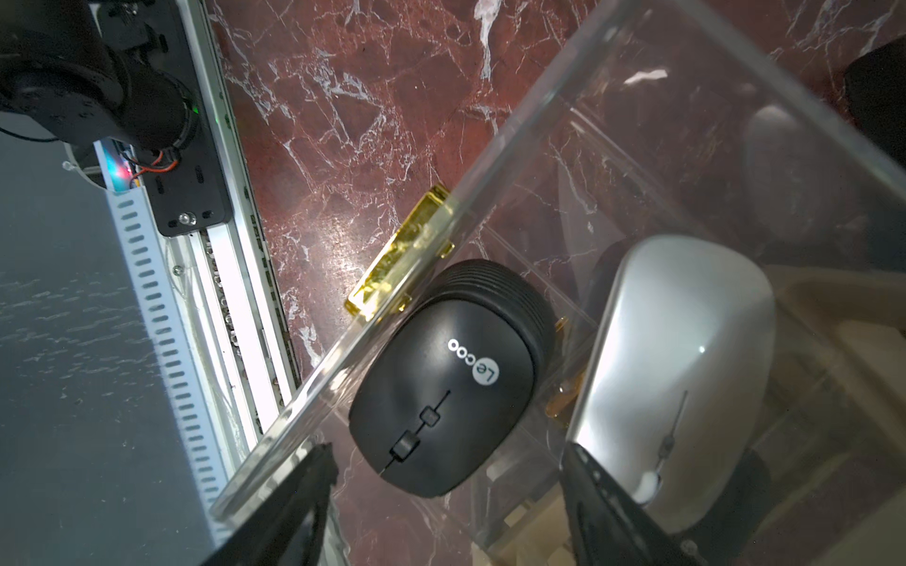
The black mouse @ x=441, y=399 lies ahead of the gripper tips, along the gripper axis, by 2.3 centimeters.
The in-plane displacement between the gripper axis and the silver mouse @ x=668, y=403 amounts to 7.8 centimeters to the right and 0.1 centimeters up.
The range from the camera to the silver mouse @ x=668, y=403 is 11.2 centimeters.
